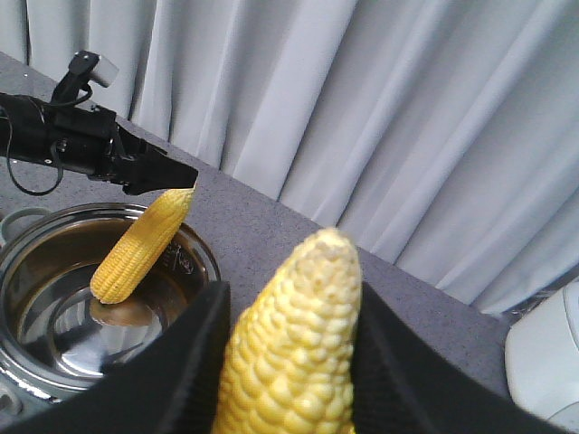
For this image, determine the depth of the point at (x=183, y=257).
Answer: 578 millimeters.
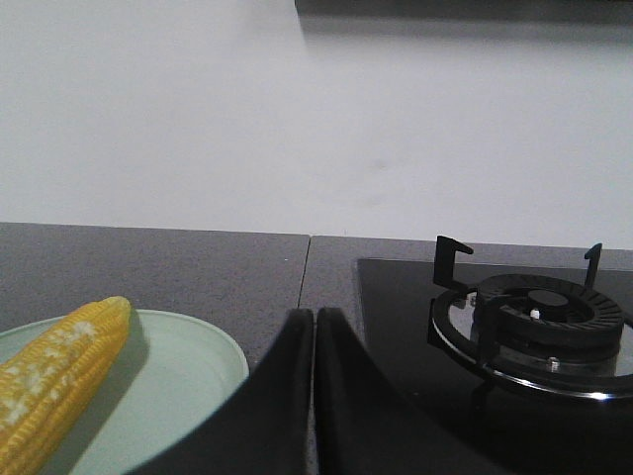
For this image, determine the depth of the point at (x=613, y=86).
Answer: 614 millimeters.
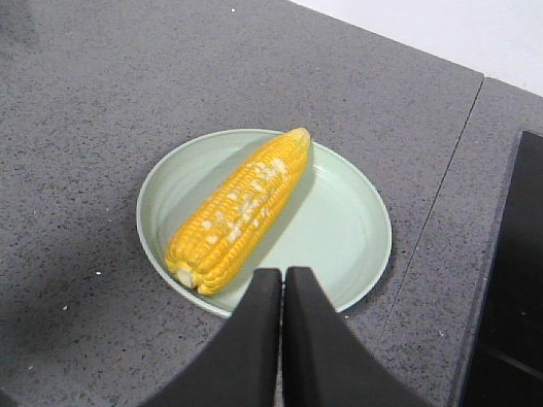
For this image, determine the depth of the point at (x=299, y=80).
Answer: 583 millimeters.
